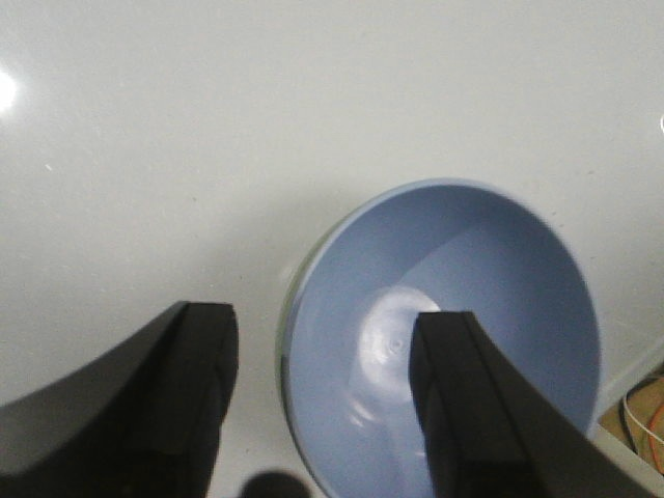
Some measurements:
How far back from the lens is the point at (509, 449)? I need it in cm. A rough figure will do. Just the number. 7
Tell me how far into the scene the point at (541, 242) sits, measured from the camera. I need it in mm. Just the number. 210
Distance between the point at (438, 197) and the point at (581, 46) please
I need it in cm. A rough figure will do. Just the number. 15
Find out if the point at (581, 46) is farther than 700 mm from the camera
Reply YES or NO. NO
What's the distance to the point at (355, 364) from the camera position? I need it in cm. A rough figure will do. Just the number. 25
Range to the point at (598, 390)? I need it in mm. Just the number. 199
